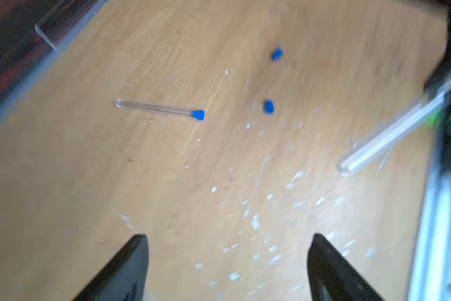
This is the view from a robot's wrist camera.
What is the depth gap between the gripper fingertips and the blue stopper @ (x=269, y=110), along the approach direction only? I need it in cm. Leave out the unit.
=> 31.2
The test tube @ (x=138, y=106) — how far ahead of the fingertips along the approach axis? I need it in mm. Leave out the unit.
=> 311
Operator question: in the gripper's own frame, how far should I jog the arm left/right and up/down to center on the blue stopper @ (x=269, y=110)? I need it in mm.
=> right: 86 / down: 85
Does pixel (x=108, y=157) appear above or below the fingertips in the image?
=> above
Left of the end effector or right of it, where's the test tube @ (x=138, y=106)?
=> left
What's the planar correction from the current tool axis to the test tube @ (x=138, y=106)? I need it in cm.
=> left: 15.3 / down: 7.6
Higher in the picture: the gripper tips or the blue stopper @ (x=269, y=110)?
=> the blue stopper @ (x=269, y=110)
